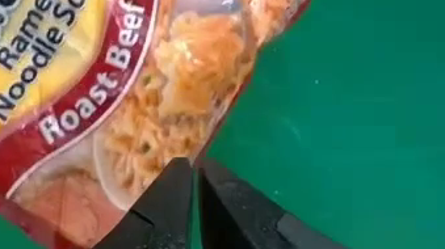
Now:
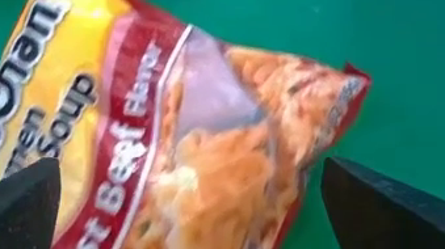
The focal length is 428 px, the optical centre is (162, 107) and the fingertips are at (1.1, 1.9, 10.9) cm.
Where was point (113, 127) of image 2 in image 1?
[120, 2]
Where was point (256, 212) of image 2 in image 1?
[226, 77]
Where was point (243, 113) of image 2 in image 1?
[224, 3]
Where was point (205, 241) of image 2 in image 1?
[190, 93]
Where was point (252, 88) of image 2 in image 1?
out of view
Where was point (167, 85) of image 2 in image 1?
out of view
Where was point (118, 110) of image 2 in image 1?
out of view
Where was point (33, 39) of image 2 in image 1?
out of view
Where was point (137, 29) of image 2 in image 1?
out of view
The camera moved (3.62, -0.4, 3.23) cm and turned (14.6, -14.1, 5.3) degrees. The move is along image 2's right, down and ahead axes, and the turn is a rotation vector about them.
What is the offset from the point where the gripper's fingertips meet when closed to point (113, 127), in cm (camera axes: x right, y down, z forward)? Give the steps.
In image 1: (120, 2)
Lens distortion: small
Corrected for the turn = (120, 2) rotated by (-14.6, 14.1, -5.3) degrees = (222, 113)
Disparity in x = 222 − 113 = 109 px
Pixels from centre = 222 − 162 = 60 px
Depth = (focal length × move right − pixels from centre × move ahead) ÷ disparity = (428 × 3.62 − 60 × 3.23) ÷ 109 = (1549.36 − 193.8) ÷ 109 = 1355.56 ÷ 109 = 12.4 cm
Right of the camera = (x − centre x) × depth ÷ focal length = (113 − 162) × 12.4 ÷ 428 = -1.4 cm
Down from the camera = (y − centre y) × depth ÷ focal length = (127 − 107) × 12.4 ÷ 428 = 0.6 cm
Offset = (right, down, depth) − fingertips = (-1.4, 0.6, 12.4) − (1.1, 1.9, 10.9) = (-2.5, -1.3, 1.5) cm
Between the fingers? no
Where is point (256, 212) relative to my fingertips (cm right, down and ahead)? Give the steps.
In image 1: (226, 77)
Lens distortion: small
Corrected for the turn = (226, 77) rotated by (-14.6, 14.1, -5.3) degrees = (344, 178)
Disparity in x = 344 − 256 = 88 px
Pixels from centre = 344 − 162 = 182 px
Depth = (focal length × move right − pixels from centre × move ahead) ÷ disparity = (428 × 3.62 − 182 × 3.23) ÷ 88 = (1549.36 − 587.86) ÷ 88 = 961.5 ÷ 88 = 10.9 cm
Right of the camera = (x − centre x) × depth ÷ focal length = (256 − 162) × 10.9 ÷ 428 = 2.4 cm
Down from the camera = (y − centre y) × depth ÷ focal length = (212 − 107) × 10.9 ÷ 428 = 2.7 cm
Offset = (right, down, depth) − fingertips = (2.4, 2.7, 10.9) − (1.1, 1.9, 10.9) = (1.3, 0.8, 0.0) cm
Between the fingers? yes
